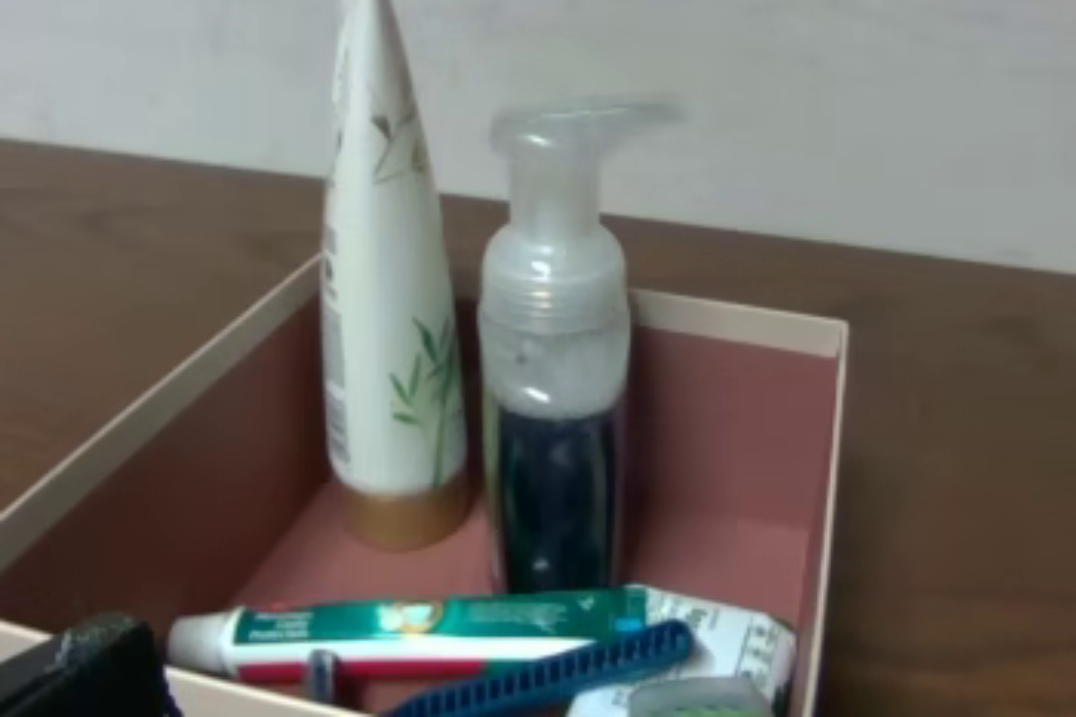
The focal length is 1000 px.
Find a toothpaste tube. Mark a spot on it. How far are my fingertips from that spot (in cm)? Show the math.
Where the fingertips would meet: pixel (628, 710), depth ≈ 9.5 cm
Toothpaste tube: pixel (459, 635), depth ≈ 27.5 cm
Forward = object depth - fingertip depth = 27.5 - 9.5 = 18.0 cm
Right of the fingertips ≈ -4.7 cm
Down from the fingertips ≈ 4.6 cm
Straight-line distance = √(forward² + right² + down²) = √(18.0² + (-4.7)² + 4.6²) = 19.2 cm
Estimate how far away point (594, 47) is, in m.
0.565
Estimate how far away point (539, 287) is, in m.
0.270
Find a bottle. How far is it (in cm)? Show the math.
Position in the image: (554, 318)
Opposite edges: (481, 340), (628, 350)
Size in the image = √((628 - 481)² + (350 - 340)²) = 147 px
Actual size ≈ 4.1 cm
Distance = focal length · actual size / size in the image = 1000 · 4.1 / 147 = 27.9 cm
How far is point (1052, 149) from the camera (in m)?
0.539
